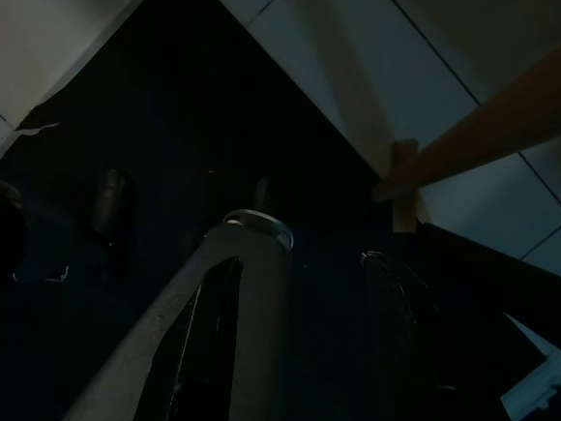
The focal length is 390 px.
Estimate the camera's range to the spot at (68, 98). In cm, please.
60.2cm from the camera.

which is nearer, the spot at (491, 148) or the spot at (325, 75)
The spot at (491, 148) is nearer the lens.

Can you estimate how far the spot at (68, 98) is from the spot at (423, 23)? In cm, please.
I get 57.0cm.

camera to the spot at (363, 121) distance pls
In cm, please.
Estimated at 62.1cm.

